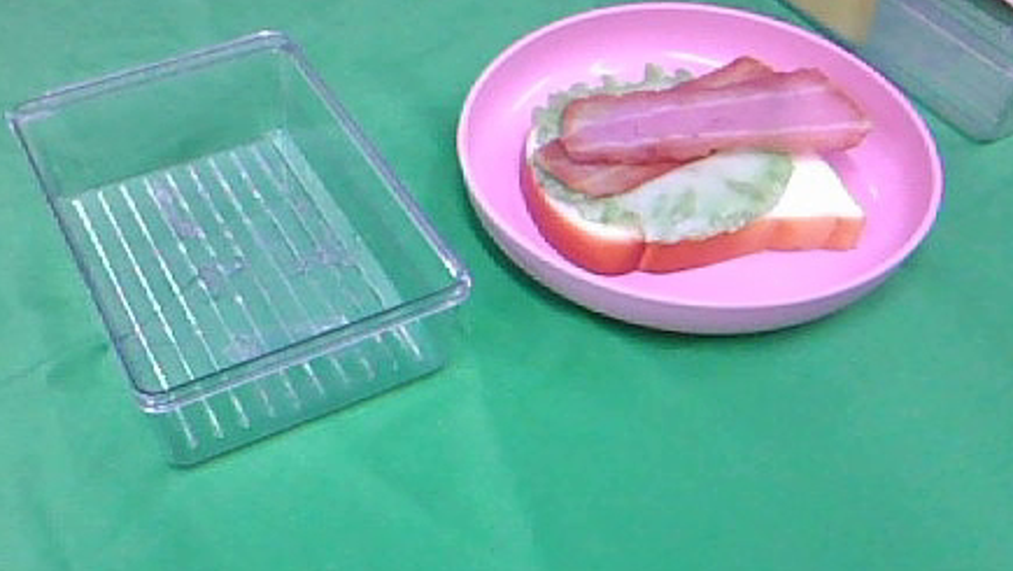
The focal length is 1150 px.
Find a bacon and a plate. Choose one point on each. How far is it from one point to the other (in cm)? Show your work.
Bacon: at (785, 110), depth: about 52.0 cm
Plate: at (895, 173), depth: about 52.0 cm
Gap in the image plane: about 5.7 cm
Depth gap = 52.0 - 52.0 = 0.0 cm
Total distance = sqrt(gap in the image plane^2 + depth gap^2) = sqrt(5.7^2 + 0.0^2) = 5.7 cm
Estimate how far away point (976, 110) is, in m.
0.56
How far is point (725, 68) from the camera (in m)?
0.55
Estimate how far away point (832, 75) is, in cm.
55.8
